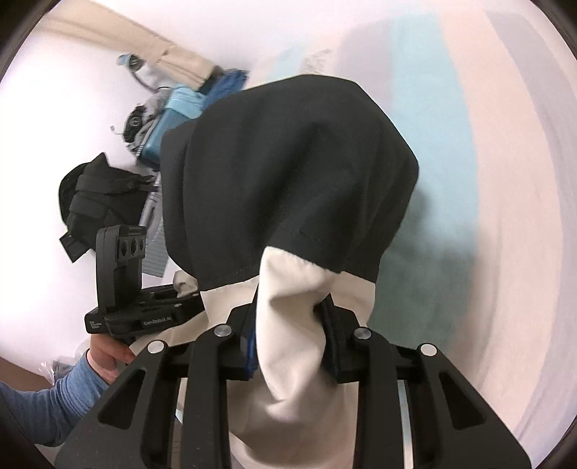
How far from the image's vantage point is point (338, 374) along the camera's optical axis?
0.207ft

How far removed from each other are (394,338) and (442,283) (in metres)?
0.097

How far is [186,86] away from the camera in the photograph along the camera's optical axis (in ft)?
2.435

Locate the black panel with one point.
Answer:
(289,173)

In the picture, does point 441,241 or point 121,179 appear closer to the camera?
point 441,241

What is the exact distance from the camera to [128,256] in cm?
14.9

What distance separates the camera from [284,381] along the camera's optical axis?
2.79 inches

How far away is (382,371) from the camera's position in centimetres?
5.7

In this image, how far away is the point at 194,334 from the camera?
6.00 inches

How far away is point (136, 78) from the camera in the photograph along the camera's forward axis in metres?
0.724

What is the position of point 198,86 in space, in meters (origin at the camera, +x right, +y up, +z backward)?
(-0.426, 0.646, -0.749)

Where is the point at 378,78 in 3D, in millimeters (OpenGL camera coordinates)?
(187, 352, -387)

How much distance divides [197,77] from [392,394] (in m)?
1.082

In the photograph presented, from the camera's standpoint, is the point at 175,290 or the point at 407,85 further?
the point at 407,85

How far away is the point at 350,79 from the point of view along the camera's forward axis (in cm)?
43.5

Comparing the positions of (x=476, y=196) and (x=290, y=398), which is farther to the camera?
(x=476, y=196)

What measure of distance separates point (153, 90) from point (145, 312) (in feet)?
4.010

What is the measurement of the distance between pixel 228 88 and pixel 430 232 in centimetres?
92.6

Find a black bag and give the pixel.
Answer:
[97, 195]
